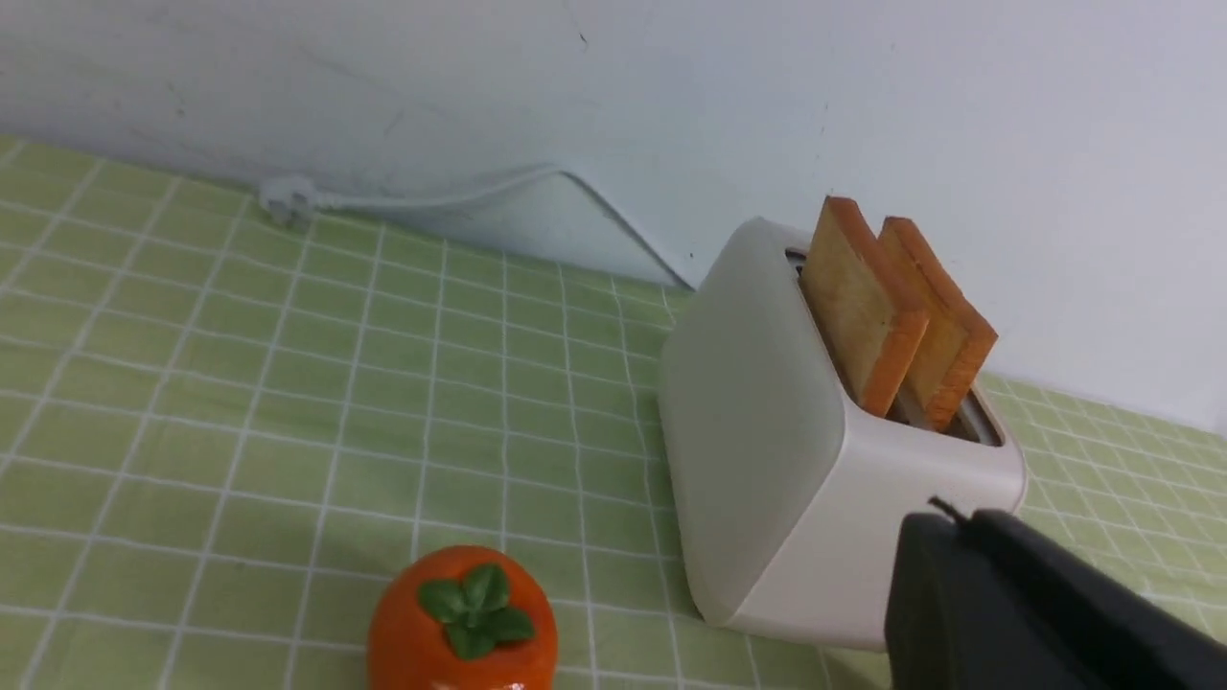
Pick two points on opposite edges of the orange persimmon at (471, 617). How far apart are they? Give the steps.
Actual size ≈ 7.8 cm
Edge pixels: (374, 617), (553, 617)
Apparent size = 553 − 374 = 179 px
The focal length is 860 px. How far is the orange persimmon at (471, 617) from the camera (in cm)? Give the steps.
Depth = focal length × actual size / apparent size = 860 × 7.8 / 179 = 37.5 cm
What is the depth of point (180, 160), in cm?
65.9
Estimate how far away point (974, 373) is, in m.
0.42
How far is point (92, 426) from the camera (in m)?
0.45
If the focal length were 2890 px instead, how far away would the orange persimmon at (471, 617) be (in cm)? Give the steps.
Depth = focal length × actual size / apparent size = 2890 × 7.8 / 179 = 125.9 cm
